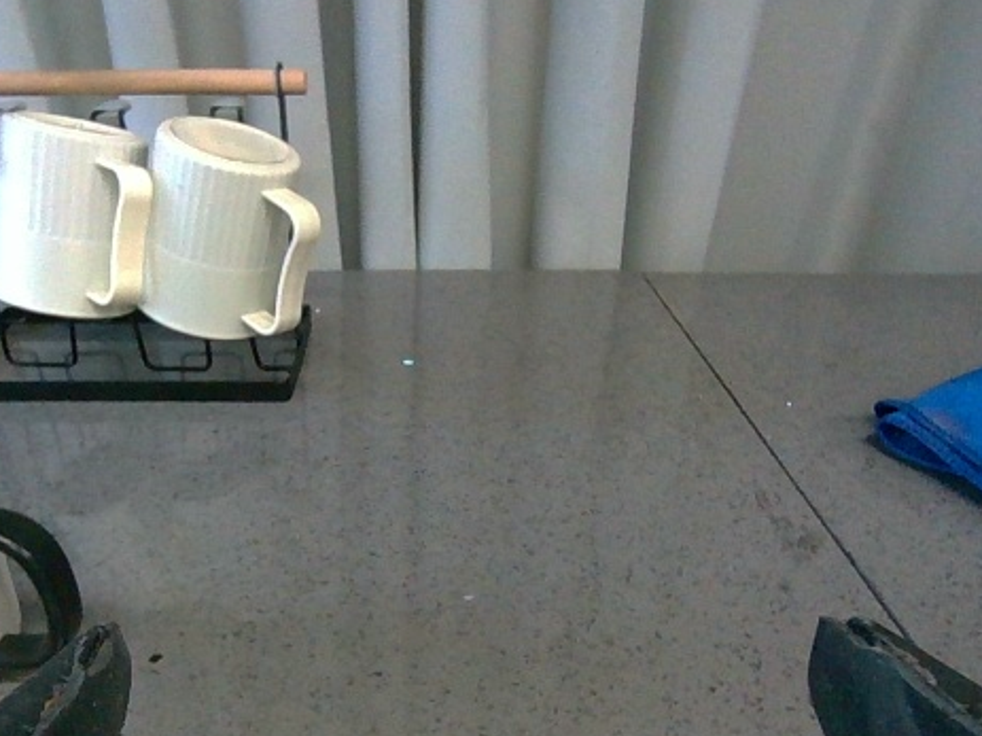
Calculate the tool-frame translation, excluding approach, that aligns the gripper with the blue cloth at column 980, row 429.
282 mm to the right and 123 mm down
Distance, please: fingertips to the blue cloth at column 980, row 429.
about 416 mm
